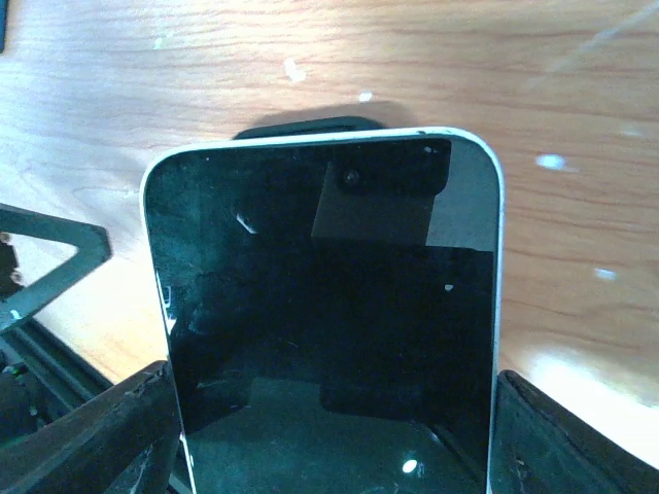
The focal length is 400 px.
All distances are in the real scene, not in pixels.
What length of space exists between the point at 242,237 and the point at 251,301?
0.56 inches

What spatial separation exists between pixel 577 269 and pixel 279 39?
13.1 cm

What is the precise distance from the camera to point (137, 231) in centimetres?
22.9

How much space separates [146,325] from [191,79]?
0.468 feet

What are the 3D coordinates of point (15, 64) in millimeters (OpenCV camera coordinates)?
(-224, -130, 286)

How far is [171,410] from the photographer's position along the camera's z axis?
9.0 cm

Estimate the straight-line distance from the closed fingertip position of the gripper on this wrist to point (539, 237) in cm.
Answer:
7.1

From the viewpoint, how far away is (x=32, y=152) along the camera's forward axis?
29.3 centimetres

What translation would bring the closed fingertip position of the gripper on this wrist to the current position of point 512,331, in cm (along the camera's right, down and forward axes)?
(5.4, -0.6, 2.7)

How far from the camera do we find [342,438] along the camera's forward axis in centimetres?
9.3

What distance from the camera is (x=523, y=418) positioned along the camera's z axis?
0.079m

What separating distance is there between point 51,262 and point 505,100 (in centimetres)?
32.6

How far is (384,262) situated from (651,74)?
0.264 ft

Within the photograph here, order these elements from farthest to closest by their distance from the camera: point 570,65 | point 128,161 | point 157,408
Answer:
1. point 128,161
2. point 570,65
3. point 157,408

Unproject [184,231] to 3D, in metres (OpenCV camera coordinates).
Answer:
(-0.030, -0.003, 0.084)

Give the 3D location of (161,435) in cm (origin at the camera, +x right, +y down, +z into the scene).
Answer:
(-3.6, 4.1, 8.5)

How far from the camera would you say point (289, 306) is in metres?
0.088

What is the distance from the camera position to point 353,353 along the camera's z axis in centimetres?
8.8

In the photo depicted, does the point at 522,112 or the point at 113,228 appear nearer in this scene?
the point at 522,112

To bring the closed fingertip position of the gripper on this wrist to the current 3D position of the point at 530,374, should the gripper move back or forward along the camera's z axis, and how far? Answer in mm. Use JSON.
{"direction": "forward", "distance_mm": 25}

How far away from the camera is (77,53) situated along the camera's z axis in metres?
0.238

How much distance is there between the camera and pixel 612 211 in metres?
0.104

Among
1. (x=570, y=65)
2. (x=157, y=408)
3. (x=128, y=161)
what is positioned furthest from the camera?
(x=128, y=161)

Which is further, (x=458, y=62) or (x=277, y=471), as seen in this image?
(x=458, y=62)

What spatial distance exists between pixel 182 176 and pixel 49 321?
1.040ft

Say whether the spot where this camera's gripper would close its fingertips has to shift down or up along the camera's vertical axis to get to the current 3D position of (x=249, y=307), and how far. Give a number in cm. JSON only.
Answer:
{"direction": "up", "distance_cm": 1.9}

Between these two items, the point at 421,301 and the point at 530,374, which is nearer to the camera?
the point at 421,301
